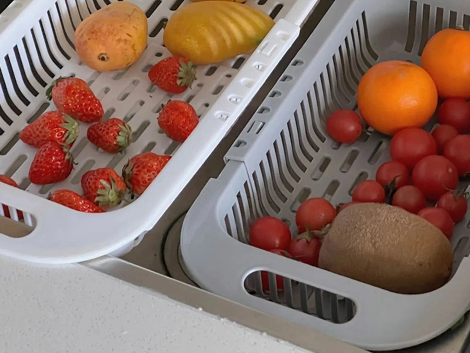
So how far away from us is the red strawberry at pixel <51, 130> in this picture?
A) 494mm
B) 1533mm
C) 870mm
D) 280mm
C
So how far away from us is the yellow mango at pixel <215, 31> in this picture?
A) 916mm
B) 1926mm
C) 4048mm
A
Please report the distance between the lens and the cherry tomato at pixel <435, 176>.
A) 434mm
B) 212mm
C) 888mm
C
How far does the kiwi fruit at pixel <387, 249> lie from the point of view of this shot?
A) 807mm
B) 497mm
A
